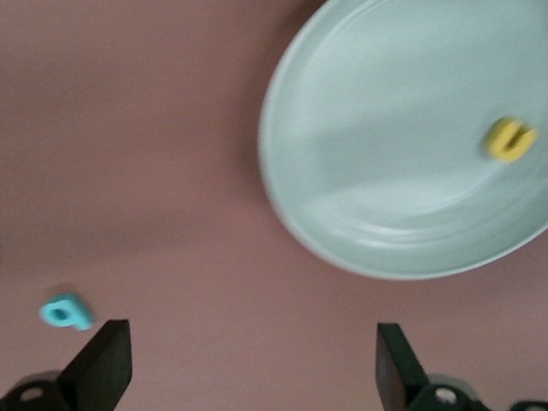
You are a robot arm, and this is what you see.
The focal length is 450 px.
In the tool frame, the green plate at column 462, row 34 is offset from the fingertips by 10.5 cm right, 12.4 cm up and 8.8 cm forward.
